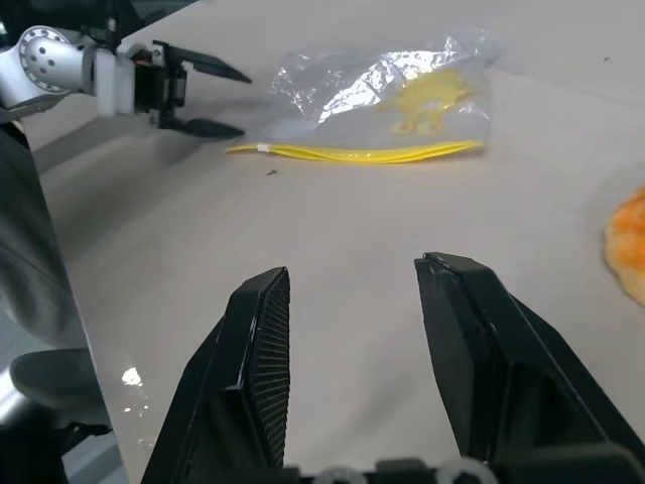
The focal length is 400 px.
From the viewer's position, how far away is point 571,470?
1.83 inches

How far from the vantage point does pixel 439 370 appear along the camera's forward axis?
0.266 feet

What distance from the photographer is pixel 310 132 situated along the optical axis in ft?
1.136

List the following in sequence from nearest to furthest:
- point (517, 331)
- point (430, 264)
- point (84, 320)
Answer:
point (517, 331) → point (430, 264) → point (84, 320)

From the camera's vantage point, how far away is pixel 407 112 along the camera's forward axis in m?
0.331

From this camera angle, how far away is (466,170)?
26.9 cm

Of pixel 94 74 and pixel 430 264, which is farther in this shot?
pixel 94 74

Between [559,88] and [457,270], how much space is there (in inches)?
11.71

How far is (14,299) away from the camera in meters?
0.745

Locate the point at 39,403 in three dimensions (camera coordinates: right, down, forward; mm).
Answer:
(-293, 169, 397)

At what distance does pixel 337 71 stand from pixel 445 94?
0.119 m

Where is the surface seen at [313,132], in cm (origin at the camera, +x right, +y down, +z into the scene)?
(-0.8, -9.4, 34.5)

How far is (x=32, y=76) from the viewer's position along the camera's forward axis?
0.339 metres

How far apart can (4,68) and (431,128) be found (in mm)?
371

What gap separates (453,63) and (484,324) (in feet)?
1.152

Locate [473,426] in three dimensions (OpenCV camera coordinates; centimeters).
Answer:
(2.5, 3.1, 6.6)

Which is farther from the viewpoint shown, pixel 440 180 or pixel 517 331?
pixel 440 180

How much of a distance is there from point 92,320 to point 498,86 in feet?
1.167

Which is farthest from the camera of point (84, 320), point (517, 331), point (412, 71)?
point (412, 71)

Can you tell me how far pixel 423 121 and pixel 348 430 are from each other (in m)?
0.242

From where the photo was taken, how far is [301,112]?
0.371m

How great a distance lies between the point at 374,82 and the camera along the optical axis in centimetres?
36.8

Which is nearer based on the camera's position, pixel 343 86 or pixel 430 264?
pixel 430 264
